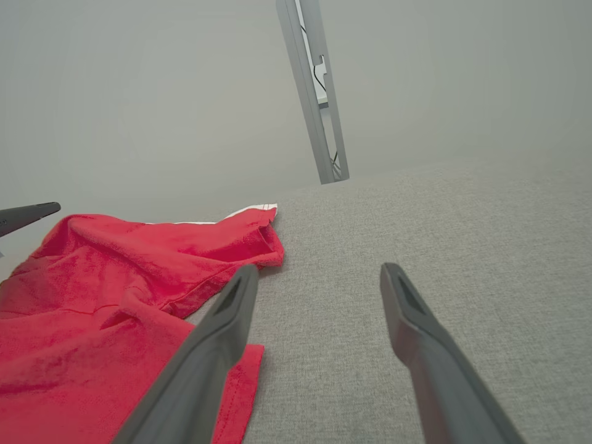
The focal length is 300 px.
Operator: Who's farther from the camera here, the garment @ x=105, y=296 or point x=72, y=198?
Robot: point x=72, y=198
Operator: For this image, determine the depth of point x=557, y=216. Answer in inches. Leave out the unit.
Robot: 8.9
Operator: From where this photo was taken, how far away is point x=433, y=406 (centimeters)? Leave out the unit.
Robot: 5.9
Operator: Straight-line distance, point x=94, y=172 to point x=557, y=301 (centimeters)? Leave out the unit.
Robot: 85.1
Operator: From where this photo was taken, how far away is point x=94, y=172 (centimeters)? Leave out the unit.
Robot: 73.1
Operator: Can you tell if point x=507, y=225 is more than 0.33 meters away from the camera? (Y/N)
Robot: N.
